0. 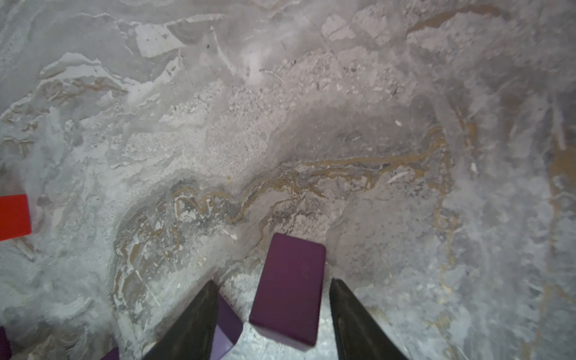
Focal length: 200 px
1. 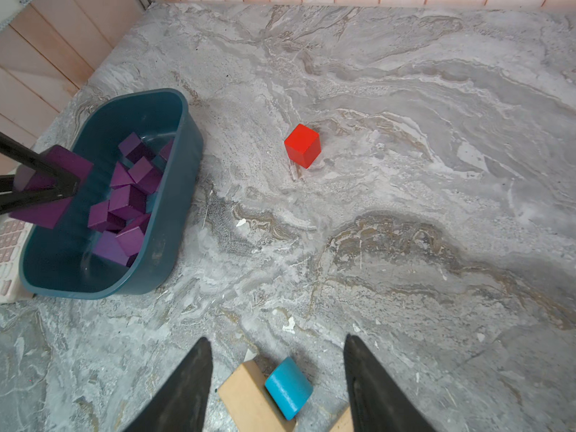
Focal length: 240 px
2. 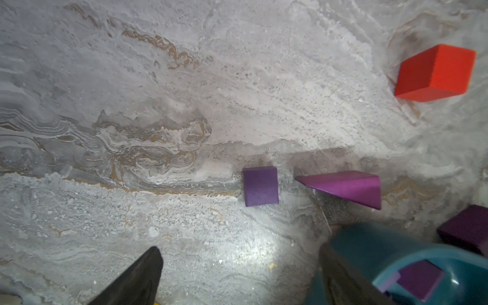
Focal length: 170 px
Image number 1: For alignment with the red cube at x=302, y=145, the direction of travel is right.
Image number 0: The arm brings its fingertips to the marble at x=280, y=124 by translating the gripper 0.001 m to the right, 0.063 m up and 0.049 m forward.
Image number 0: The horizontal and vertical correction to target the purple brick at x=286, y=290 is 0.004 m to the right and 0.002 m up.
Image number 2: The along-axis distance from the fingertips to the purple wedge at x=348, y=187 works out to 0.044 m.
